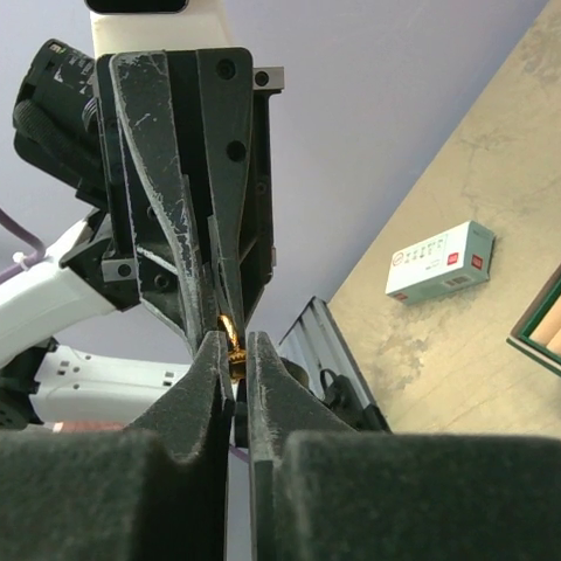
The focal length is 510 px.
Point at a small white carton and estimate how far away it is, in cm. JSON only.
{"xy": [437, 262], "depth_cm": 50.2}
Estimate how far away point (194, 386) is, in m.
0.099
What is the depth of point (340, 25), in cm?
61.7
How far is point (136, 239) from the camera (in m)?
0.217
